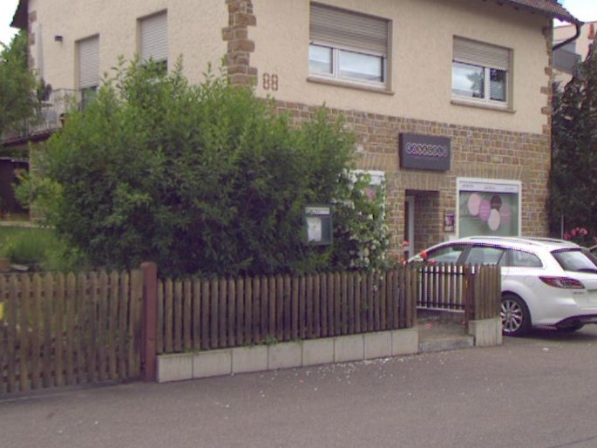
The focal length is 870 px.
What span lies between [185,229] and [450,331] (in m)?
4.36

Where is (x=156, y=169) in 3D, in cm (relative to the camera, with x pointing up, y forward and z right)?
(53, 867, -144)

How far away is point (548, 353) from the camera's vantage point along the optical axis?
11318 mm

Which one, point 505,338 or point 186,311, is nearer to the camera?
point 186,311

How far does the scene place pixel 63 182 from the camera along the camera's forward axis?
30.7ft

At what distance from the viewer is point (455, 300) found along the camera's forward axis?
13.2 meters

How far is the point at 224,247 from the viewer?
29.4 feet

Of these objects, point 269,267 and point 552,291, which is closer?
point 269,267

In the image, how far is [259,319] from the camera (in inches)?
370

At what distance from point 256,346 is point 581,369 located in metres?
3.89

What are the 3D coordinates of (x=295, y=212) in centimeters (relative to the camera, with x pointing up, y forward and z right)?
(12, 938, -3)

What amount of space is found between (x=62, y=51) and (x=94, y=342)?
42.2 ft

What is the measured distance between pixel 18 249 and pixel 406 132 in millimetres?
8769

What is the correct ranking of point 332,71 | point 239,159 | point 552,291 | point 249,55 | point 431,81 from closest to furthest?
point 239,159
point 552,291
point 249,55
point 332,71
point 431,81

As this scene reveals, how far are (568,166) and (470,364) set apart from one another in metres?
14.1

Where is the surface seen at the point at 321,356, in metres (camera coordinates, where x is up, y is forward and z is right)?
(-1.44, 9.72, 0.24)

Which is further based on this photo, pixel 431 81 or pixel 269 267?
pixel 431 81

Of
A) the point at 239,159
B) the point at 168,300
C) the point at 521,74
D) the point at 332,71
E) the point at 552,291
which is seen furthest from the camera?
the point at 521,74

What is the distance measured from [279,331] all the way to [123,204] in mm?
2250

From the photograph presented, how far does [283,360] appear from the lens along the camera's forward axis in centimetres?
937

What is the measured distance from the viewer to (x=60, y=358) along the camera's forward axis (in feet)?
25.0

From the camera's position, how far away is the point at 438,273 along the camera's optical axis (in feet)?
44.8

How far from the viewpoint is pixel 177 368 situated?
330 inches
